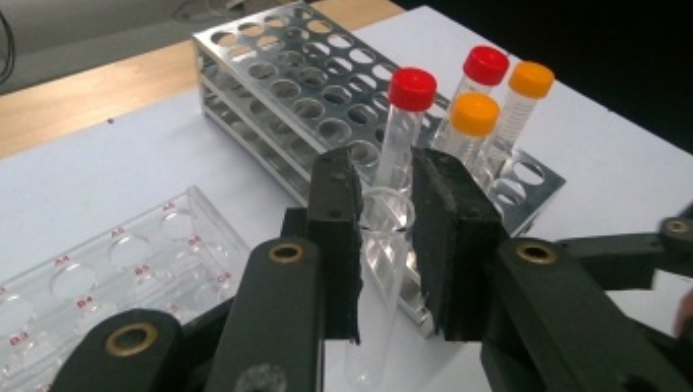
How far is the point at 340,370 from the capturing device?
0.793ft

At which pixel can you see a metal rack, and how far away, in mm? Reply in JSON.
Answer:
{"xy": [313, 78], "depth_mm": 291}

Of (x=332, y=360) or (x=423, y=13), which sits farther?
(x=423, y=13)

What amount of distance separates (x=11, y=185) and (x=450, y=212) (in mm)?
315

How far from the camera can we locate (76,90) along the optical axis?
381 mm

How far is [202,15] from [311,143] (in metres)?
1.729

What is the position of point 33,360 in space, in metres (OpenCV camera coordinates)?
(-0.113, 0.059, 0.157)

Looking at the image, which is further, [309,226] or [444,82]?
[444,82]

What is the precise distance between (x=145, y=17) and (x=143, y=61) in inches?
58.44

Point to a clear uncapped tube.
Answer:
[381,271]

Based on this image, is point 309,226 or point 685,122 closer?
point 309,226

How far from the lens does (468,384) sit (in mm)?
247

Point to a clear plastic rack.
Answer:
[59, 301]

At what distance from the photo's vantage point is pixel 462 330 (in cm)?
8.5

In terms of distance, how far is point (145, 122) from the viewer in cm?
33.9

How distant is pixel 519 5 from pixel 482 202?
1075 millimetres

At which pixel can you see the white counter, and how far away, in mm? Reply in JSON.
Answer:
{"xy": [59, 187], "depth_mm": 288}

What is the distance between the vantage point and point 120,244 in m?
0.192

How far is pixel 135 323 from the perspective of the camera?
61 millimetres

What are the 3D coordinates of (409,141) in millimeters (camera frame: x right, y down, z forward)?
(30, -27, 213)

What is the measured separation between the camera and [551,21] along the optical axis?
3.120 feet
